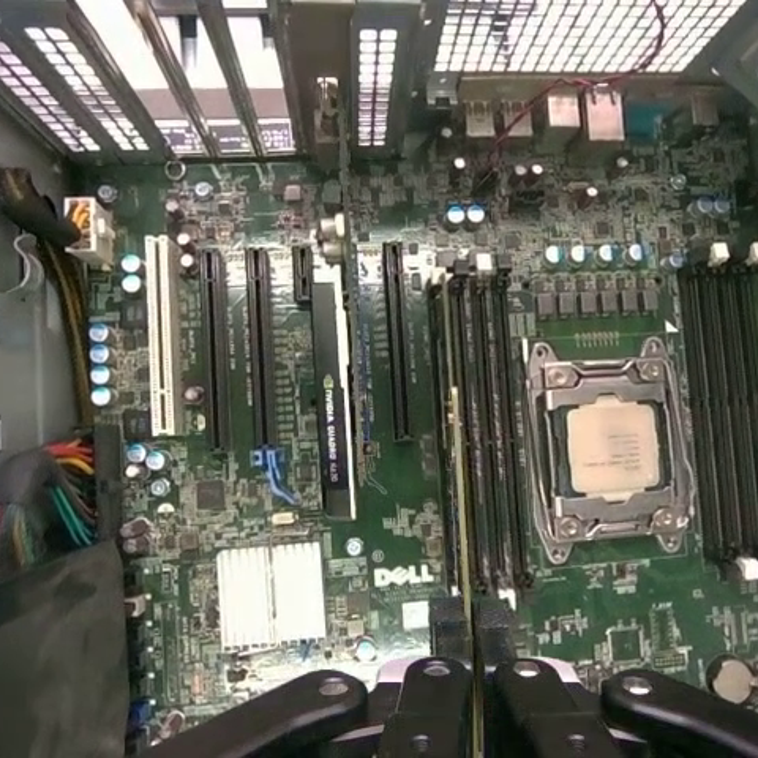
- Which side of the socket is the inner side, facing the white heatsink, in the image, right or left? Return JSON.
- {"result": "left"}
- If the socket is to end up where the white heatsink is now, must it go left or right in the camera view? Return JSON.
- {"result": "left"}
